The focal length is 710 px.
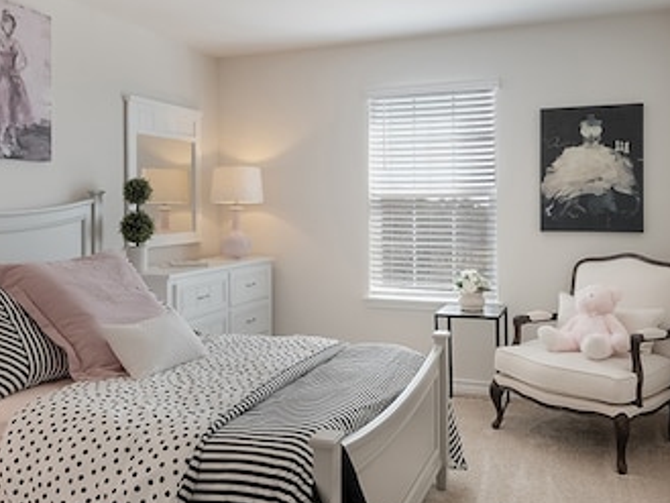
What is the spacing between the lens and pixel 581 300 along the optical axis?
3.94 metres

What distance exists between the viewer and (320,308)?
16.9 feet

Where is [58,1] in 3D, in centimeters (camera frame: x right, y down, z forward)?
(-148, -133, 378)

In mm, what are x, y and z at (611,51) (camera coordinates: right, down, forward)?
(1683, -1211, 4388)

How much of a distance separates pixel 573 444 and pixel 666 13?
8.48 ft

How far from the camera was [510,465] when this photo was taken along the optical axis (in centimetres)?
340

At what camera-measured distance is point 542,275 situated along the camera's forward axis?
4.59m

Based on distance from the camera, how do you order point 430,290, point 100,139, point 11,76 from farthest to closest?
point 430,290 > point 100,139 > point 11,76

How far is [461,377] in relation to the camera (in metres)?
4.78

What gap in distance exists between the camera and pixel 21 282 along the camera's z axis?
8.98 feet

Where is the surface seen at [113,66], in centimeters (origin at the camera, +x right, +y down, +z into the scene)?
(-132, -110, 421)

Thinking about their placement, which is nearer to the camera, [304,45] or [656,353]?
[656,353]

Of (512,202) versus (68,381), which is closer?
(68,381)

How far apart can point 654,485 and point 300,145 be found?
3187 mm

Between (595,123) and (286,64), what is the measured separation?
2.17 m

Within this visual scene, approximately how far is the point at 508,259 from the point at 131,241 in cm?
240

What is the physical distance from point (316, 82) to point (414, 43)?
29.2 inches

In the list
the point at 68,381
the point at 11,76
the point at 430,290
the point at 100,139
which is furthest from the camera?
the point at 430,290

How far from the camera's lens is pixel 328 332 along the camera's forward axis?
5.13 m

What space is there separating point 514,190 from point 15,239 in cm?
301

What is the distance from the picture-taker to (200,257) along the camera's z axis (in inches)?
202

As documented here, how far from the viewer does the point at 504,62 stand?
4.62m

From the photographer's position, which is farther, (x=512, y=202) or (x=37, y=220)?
(x=512, y=202)
